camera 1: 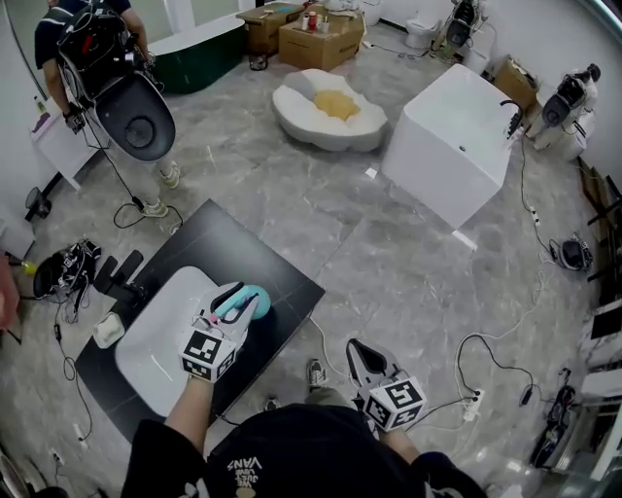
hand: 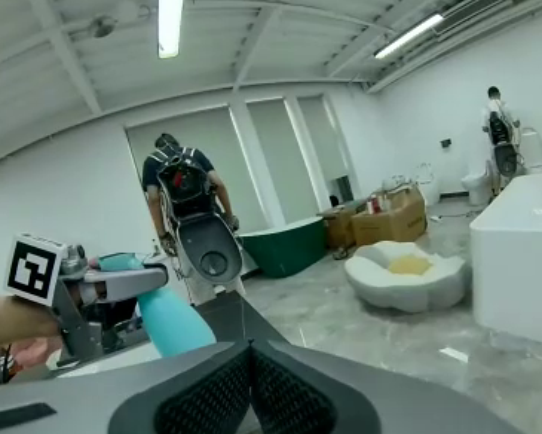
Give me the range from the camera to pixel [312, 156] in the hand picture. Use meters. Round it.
3.7
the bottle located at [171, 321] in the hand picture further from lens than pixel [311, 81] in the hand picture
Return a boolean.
false
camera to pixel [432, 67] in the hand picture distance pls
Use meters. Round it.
3.3
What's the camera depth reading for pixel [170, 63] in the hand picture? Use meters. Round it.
2.2
